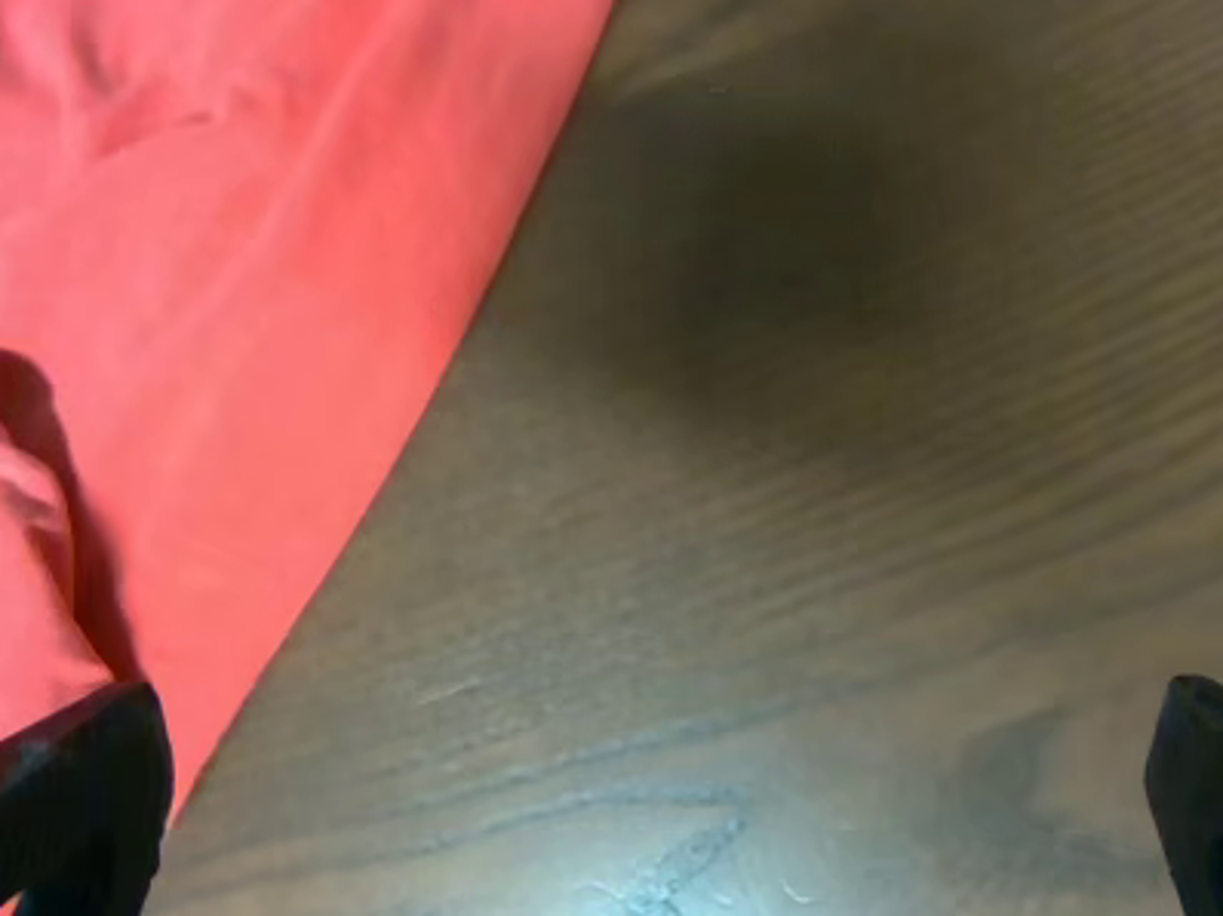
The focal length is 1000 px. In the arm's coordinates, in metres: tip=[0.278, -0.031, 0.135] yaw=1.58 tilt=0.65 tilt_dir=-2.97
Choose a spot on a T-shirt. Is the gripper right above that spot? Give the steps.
T-shirt: at (124, 96)
Where the gripper would land: (731, 672)
Gap right in the image ≈ -0.172 m
Gap up in the image ≈ 0.159 m
Image right, in the arm's axes = (cos(yaw), sin(yaw)) = (cos(1.58), sin(1.58)) = (-0.009, 1.000)
Image up, in the arm's axes = (-sin(yaw), cos(yaw)) = (-1.000, -0.009)
Move = gap right × image right + gap up × image up = -0.172 × (-0.009, 1.000) + 0.159 × (-1.000, -0.009) = (-0.157, -0.173) m
Target = tip + move = (0.278, -0.031) + (-0.157, -0.173) = (0.121, -0.204) m
Distance to move = √((-0.157)² + (-0.173)²) = 0.234 m
Lined up (within 0.02 m)? 0.234 ≥ 0.02, so no
